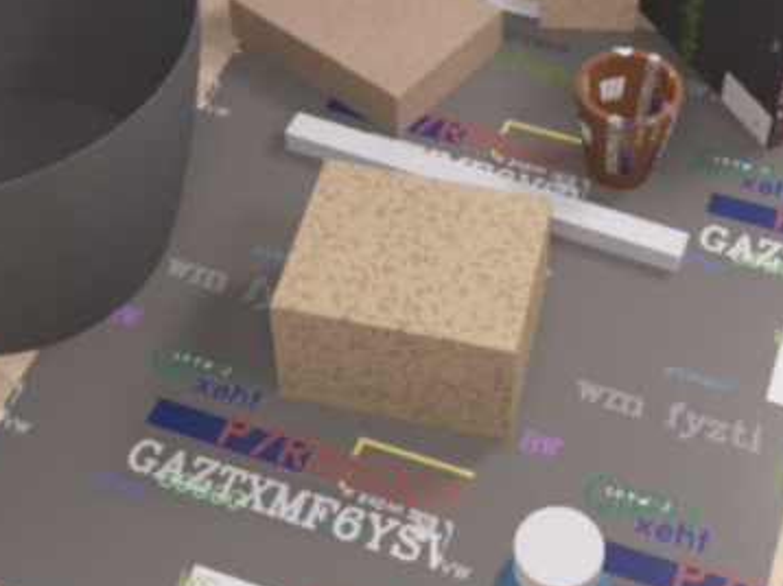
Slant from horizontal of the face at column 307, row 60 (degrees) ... 89
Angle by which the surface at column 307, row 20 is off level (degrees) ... 0
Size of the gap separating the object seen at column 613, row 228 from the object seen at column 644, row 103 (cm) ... 2
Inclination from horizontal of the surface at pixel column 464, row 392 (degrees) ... 90
